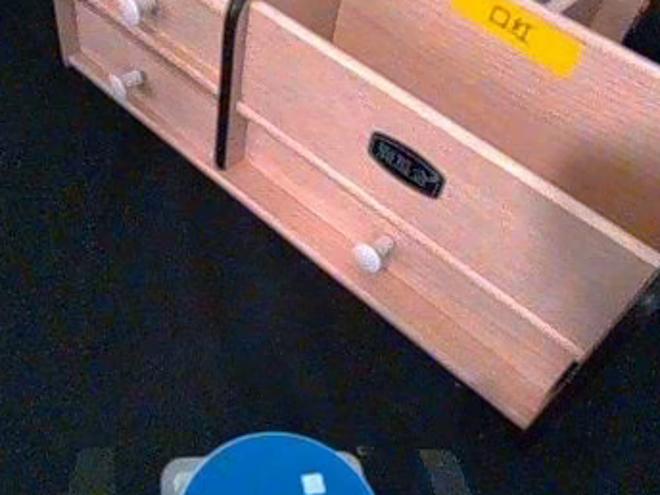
* **range to pixel x=304, y=375:** 11.0 inches
* **range to pixel x=390, y=54:** 12.3 inches
* **range to pixel x=169, y=123:** 13.3 inches
* **range to pixel x=484, y=405:** 11.2 inches
* **range to pixel x=321, y=110:** 10.6 inches
* **range to pixel x=461, y=363:** 11.3 inches
* **true distance pixel x=484, y=405 to pixel x=390, y=54:** 5.6 inches
